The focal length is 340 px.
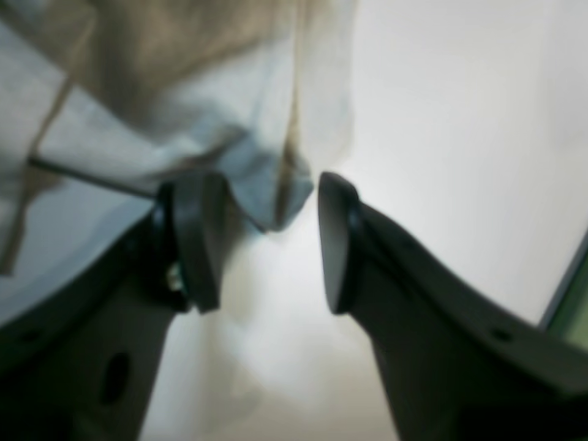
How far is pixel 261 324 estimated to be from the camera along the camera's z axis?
0.137 metres

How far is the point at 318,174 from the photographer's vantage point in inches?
4.96

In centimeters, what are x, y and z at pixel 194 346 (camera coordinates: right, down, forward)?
(-3.9, 4.9, 12.8)

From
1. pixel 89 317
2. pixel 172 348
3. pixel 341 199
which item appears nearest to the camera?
pixel 89 317

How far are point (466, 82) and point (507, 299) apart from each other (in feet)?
0.370

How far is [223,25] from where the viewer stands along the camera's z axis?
0.102 meters

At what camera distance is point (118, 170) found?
97mm

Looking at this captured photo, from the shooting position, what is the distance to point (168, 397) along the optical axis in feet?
0.425

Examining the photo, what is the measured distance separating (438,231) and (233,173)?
3.88 inches

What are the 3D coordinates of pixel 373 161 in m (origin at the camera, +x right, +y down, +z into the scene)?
(0.031, -0.023, 0.135)

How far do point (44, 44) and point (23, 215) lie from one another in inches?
1.99

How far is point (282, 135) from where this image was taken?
0.111 metres

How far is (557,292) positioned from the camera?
0.194 meters

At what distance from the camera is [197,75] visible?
0.343ft

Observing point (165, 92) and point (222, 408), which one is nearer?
point (165, 92)

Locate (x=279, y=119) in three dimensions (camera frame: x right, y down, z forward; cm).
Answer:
(-0.5, -3.3, 11.1)

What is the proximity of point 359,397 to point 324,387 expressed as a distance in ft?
0.072

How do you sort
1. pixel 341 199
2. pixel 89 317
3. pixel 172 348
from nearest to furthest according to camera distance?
pixel 89 317, pixel 341 199, pixel 172 348

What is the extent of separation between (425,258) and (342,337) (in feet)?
0.291

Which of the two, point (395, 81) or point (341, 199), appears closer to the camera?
point (341, 199)

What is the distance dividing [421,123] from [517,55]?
5.3 centimetres

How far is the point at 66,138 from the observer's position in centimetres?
9.3

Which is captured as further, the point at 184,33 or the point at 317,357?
the point at 317,357
